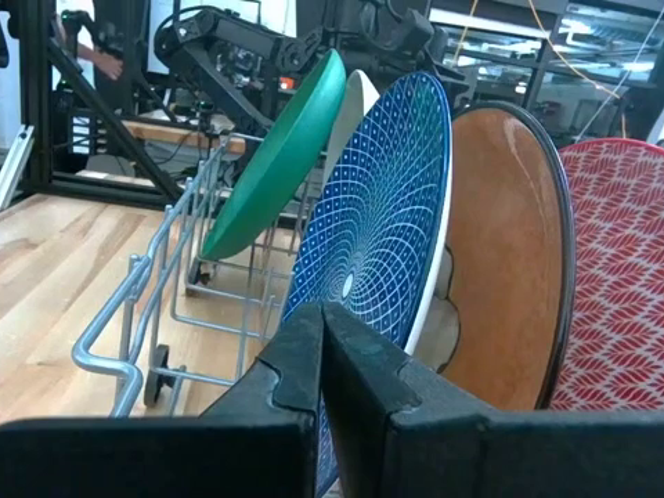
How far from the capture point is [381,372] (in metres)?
0.072

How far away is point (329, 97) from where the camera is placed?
38.3 cm

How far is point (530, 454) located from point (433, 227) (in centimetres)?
10.9

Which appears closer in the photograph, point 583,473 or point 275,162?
point 583,473

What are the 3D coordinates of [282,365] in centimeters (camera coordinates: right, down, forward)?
(-0.8, 1.9, 7.3)

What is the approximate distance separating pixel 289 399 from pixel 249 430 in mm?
29

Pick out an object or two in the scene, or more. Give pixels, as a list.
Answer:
- blue plate (382, 208)

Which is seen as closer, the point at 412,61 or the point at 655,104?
the point at 412,61

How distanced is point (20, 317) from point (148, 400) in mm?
172

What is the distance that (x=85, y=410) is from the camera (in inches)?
11.67

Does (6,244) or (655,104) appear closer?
(6,244)

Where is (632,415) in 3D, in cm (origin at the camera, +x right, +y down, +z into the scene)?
(2.5, 1.4, 4.0)

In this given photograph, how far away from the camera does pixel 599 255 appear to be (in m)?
0.240

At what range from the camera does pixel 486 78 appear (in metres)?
4.621

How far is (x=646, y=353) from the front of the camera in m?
0.209

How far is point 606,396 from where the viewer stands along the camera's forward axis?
214 mm

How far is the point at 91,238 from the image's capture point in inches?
22.55
